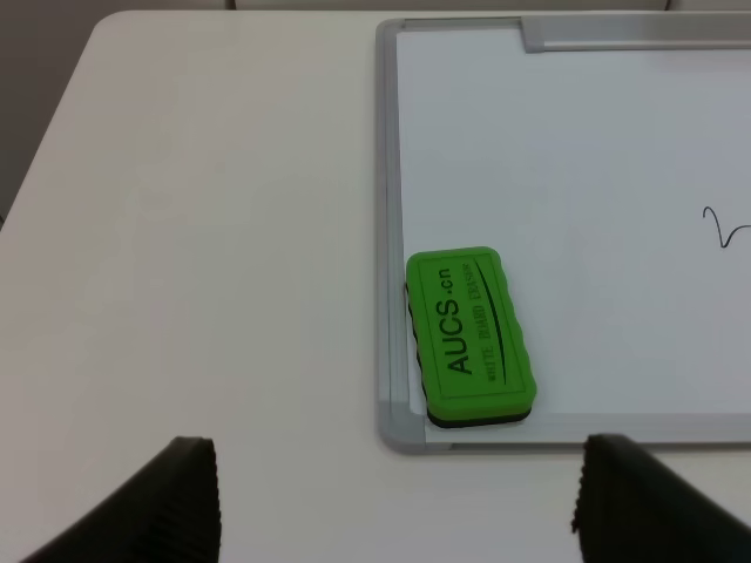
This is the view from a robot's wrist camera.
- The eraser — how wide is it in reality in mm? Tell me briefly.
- Maybe 58 millimeters.
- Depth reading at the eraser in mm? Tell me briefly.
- Approximately 379 millimeters.
